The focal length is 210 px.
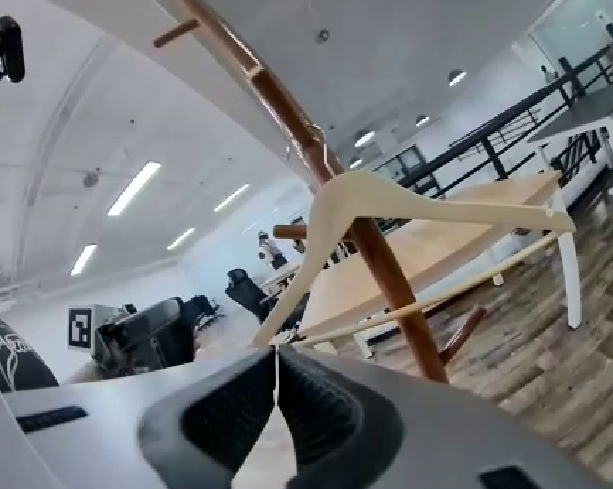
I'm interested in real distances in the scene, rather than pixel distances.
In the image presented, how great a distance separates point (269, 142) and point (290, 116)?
2261 mm

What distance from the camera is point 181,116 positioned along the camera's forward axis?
8.221 feet

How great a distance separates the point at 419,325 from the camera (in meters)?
0.233

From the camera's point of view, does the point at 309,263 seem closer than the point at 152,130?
Yes

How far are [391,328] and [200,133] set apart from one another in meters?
3.788

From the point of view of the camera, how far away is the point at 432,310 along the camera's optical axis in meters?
1.530

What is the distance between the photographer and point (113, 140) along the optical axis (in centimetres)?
202.0

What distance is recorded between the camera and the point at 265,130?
6.311ft

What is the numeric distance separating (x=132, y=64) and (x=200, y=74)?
1544 millimetres

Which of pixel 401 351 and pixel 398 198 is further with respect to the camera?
pixel 401 351

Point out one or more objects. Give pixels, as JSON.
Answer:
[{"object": "hanger", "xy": [394, 207]}]

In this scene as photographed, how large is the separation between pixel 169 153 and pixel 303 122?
3.857 metres

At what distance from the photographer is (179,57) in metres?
0.728

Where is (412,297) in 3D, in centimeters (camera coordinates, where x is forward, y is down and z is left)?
(23.5, 6.1, -12.2)

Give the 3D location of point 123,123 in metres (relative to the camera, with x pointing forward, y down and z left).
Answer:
(1.925, -1.559, 2.285)

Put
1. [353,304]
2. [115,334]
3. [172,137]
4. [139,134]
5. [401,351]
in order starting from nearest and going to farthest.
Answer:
[115,334] < [353,304] < [401,351] < [139,134] < [172,137]

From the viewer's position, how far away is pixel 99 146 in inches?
74.91

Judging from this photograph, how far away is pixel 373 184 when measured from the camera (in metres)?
0.200
